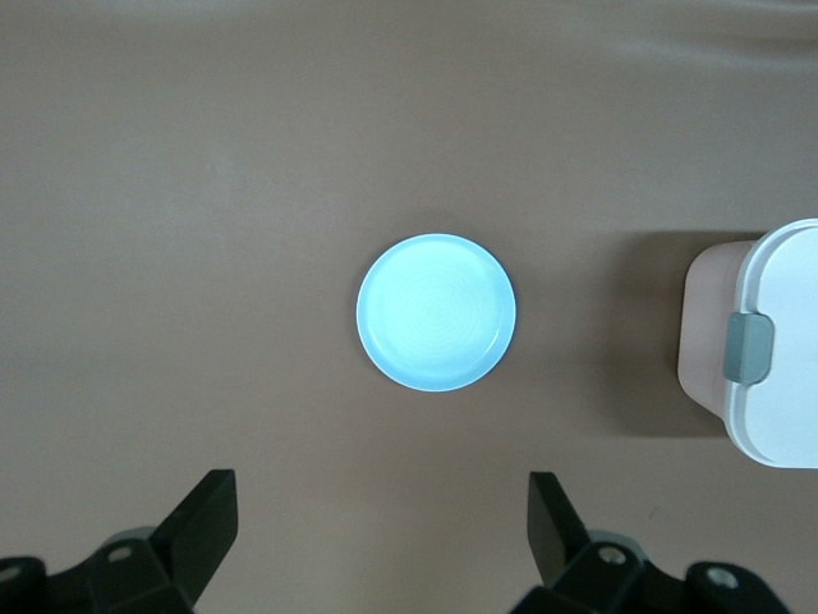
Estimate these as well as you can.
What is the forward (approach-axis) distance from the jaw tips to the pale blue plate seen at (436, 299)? Approximately 43.1 centimetres.
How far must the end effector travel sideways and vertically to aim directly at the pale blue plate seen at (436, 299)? 3.7 centimetres to the right; 4.0 centimetres up.
